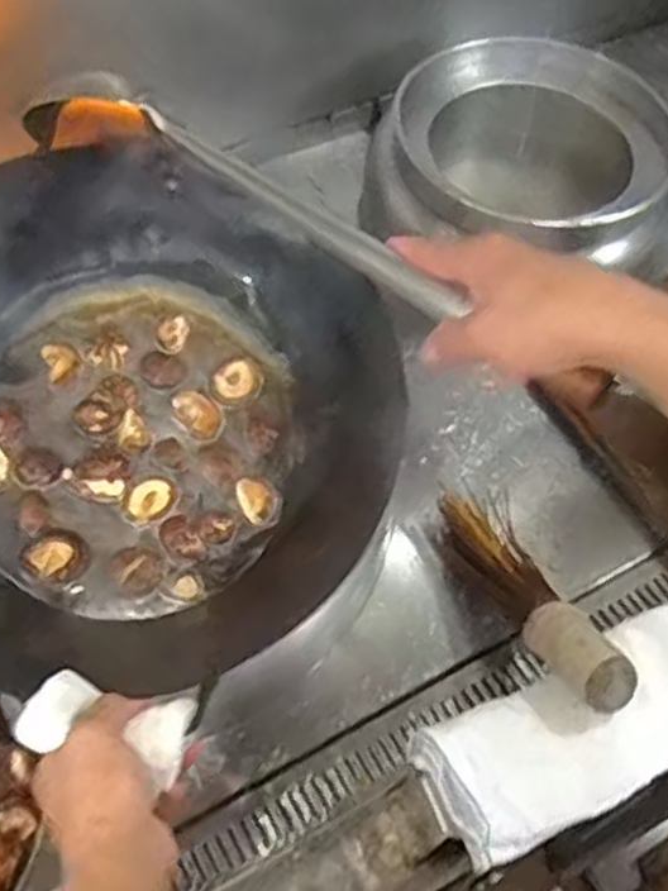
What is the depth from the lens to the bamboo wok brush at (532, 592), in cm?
81.6
